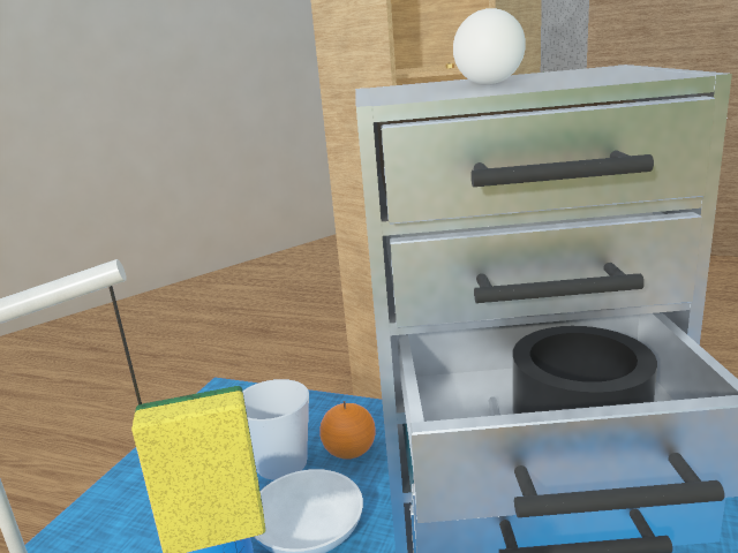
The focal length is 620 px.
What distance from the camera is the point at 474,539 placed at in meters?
0.446

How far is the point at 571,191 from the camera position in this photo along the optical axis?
428 mm

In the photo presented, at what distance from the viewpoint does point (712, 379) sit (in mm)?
423

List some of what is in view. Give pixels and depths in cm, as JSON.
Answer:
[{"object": "sponge", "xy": [200, 469], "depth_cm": 38.8}, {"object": "ball", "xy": [489, 46], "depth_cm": 46.7}, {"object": "cup", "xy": [278, 433], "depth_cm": 67.0}, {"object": "bowl", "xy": [309, 512], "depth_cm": 64.3}]

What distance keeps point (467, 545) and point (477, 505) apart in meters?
0.086

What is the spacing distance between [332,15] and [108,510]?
3.861 ft

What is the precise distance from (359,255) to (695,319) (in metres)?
1.206

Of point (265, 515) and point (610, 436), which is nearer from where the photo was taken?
point (610, 436)

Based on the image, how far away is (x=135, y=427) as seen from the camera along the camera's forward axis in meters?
0.369

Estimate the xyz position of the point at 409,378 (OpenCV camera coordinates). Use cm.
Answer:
(2.9, 7.3, 44.2)

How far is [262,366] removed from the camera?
7.696ft

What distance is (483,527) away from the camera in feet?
1.449

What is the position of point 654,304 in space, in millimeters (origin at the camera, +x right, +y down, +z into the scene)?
(212, 21, 460)

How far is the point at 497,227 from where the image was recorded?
61.9cm

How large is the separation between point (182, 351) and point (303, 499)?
1991 mm

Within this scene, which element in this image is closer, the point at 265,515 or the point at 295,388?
the point at 265,515

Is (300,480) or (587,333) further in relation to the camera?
(300,480)

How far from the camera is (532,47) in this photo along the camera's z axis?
1.429 m
